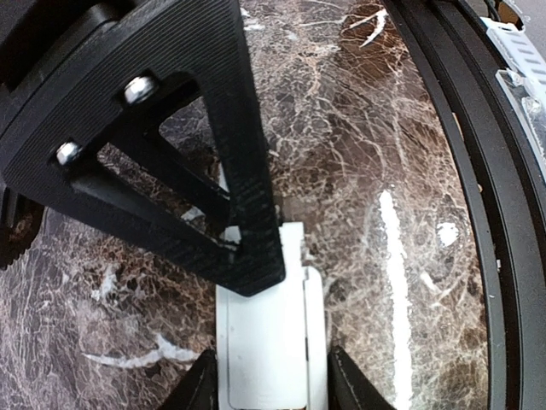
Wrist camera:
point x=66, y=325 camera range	12 cm
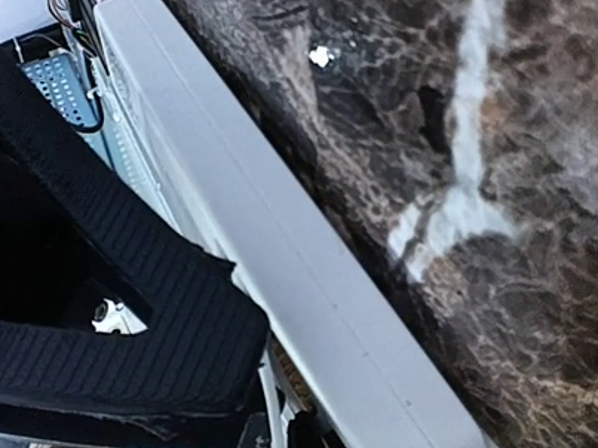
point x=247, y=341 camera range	7 cm
